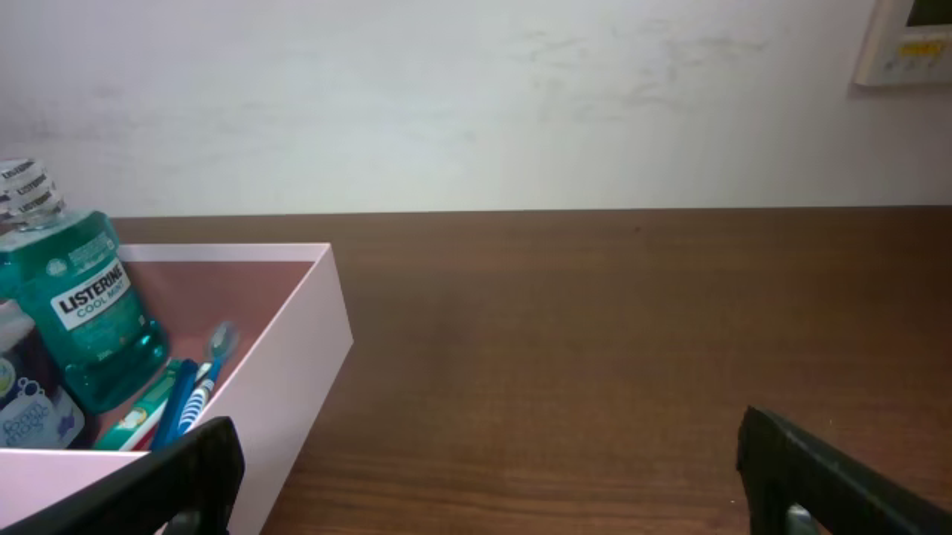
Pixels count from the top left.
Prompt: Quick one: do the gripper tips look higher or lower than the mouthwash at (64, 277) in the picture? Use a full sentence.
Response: The gripper tips are lower in the picture.

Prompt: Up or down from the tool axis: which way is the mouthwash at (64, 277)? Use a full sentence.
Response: For pointing at the mouthwash at (64, 277), the required vertical shift in the gripper's own frame is down.

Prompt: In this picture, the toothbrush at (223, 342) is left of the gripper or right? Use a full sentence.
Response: To center on the toothbrush at (223, 342), the arm must translate left.

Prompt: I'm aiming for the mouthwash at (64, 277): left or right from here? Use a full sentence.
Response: Relative to my fingers, the mouthwash at (64, 277) is on my left.

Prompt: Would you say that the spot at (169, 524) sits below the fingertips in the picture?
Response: Yes.

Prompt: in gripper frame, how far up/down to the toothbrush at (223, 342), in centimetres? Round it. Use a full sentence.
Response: In the gripper's own frame, the vertical correction needed to align with the toothbrush at (223, 342) is 15 centimetres down.

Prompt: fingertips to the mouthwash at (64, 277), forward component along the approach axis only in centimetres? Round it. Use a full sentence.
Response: Along the tool axis, the mouthwash at (64, 277) sits beyond the tool tip by 20 centimetres.

